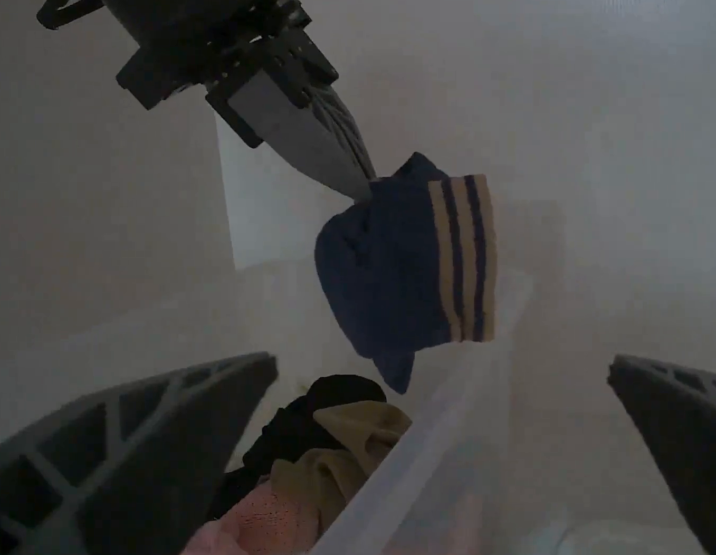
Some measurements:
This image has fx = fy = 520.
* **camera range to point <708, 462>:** 7.2 centimeters
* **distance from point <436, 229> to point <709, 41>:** 43.6 centimeters
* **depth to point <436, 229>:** 24.2 centimeters
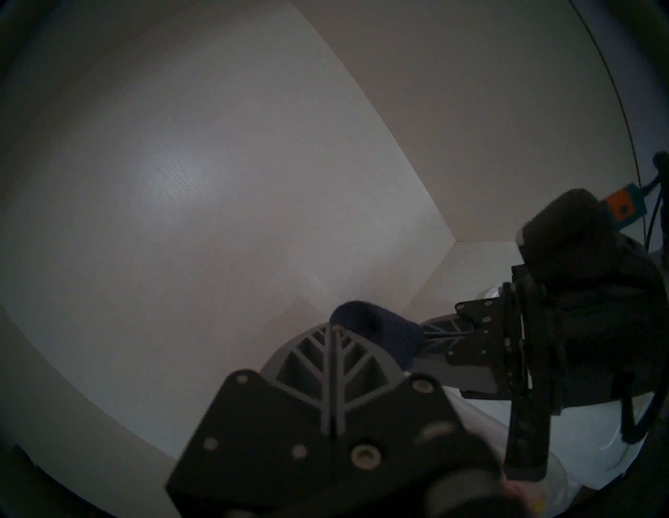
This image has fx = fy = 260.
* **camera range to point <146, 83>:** 42.9 centimeters
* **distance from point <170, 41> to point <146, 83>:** 11.5 centimeters
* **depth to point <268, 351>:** 57.3 centimeters
